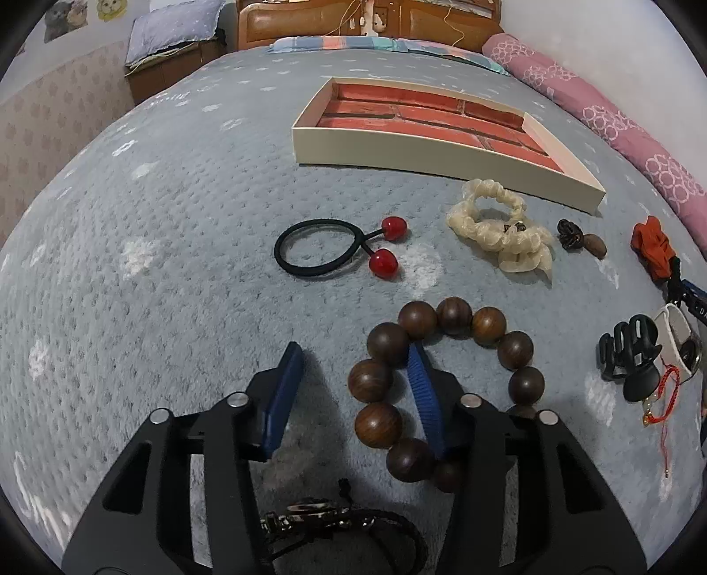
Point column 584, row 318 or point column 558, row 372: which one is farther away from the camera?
point column 584, row 318
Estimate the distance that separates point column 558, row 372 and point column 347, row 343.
12.3 centimetres
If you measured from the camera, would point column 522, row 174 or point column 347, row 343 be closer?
point column 347, row 343
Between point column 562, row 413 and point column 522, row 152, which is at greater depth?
point column 522, row 152
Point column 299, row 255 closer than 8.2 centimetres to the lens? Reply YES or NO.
NO
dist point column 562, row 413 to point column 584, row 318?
7.7 centimetres
